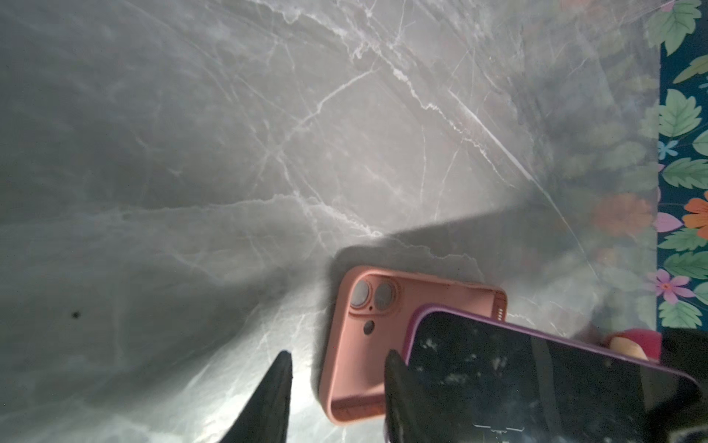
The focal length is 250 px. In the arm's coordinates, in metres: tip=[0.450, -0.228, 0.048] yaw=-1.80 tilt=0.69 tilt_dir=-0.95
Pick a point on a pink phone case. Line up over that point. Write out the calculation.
Pink phone case: pixel (352, 400)
Going straight down, the gripper lands at: (305, 335)
Error right in the image ≈ 0.028 m
Error up in the image ≈ -0.039 m
Image right, in the arm's axes = (cos(yaw), sin(yaw)) = (cos(-1.80), sin(-1.80)) = (-0.227, -0.974)
Image up, in the arm's axes = (-sin(yaw), cos(yaw)) = (0.974, -0.227)
Move = error right × image right + error up × image up = 0.028 × (-0.227, -0.974) + (-0.039) × (0.974, -0.227) = (-0.044, -0.018) m
New position = tip + move = (0.450, -0.228) + (-0.044, -0.018) = (0.406, -0.246) m
Distance to move = √((-0.044)² + (-0.018)²) = 0.048 m
Already lined up (within 0.02 m)? 0.048 ≥ 0.02, so no
